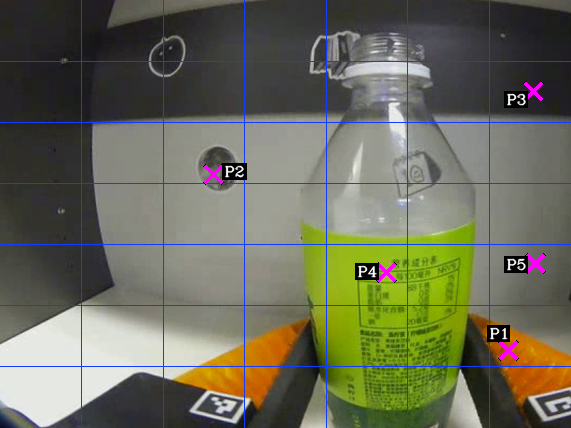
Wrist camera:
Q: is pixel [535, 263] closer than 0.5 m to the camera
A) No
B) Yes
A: B
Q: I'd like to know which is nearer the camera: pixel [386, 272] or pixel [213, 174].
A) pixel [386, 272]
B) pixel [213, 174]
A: A
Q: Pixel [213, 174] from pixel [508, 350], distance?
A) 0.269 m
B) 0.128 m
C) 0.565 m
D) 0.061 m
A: A
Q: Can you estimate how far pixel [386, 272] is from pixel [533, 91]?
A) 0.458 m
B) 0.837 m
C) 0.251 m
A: C
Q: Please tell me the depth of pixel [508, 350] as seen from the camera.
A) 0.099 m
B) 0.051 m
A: A
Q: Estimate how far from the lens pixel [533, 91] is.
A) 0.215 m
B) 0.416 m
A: A
